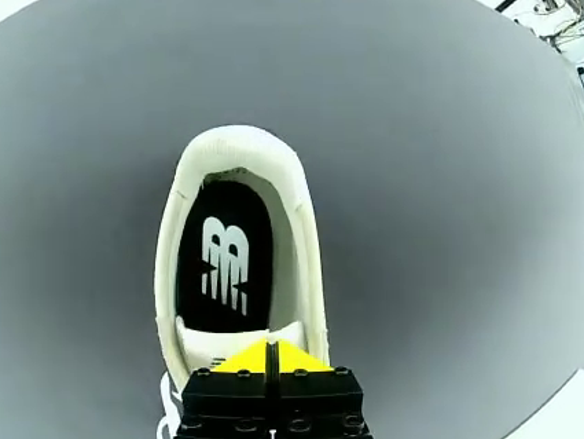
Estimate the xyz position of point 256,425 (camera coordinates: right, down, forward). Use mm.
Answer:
(-9, 55, 63)

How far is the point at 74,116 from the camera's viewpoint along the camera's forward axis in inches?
7.41

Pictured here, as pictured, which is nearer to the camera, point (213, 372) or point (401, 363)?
point (213, 372)

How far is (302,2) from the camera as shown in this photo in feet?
0.774

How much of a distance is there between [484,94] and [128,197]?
0.391 metres

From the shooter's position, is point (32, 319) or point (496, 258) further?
point (496, 258)

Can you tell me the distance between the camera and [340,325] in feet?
0.709

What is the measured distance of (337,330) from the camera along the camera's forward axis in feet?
0.707

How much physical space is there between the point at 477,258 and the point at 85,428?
1.370ft

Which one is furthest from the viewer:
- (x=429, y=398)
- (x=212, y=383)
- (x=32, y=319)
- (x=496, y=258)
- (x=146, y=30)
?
(x=496, y=258)

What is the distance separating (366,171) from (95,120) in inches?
9.09

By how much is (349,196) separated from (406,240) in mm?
63

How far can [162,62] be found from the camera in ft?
0.676

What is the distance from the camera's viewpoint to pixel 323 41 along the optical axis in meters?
0.235

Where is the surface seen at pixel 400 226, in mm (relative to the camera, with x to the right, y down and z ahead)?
(91, 5, 232)

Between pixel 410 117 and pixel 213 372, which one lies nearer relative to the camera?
pixel 213 372

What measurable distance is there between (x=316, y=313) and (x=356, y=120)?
0.568 feet

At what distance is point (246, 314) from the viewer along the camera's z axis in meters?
0.167

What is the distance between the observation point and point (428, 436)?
226 mm

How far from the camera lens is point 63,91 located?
0.612 ft

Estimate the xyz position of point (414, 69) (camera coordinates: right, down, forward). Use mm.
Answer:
(128, -154, 252)

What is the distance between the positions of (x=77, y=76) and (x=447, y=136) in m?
0.359

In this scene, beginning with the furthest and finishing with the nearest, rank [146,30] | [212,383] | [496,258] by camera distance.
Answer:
[496,258], [146,30], [212,383]
